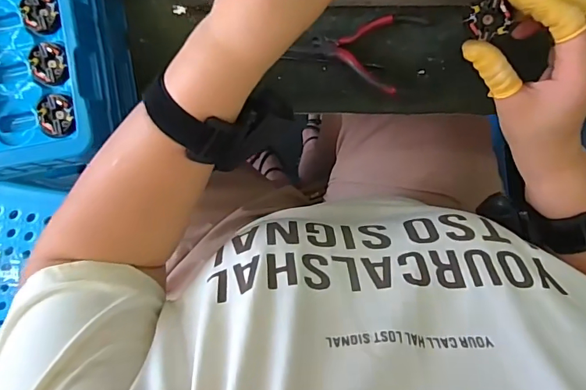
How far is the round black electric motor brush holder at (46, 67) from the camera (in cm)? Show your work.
Edge pixels: (49, 42), (49, 86)
Actual size: about 3.4 cm
Apparent size = 86 - 42 = 44 px
Focal length: about 450 px
Distance = focal length * actual size / apparent size = 450 * 3.4 / 44 = 34.8 cm
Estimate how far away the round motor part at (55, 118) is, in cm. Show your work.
Edge pixels: (55, 94), (55, 138)
Actual size: about 3.4 cm
Apparent size = 138 - 94 = 44 px
Distance = focal length * actual size / apparent size = 450 * 3.4 / 44 = 34.8 cm
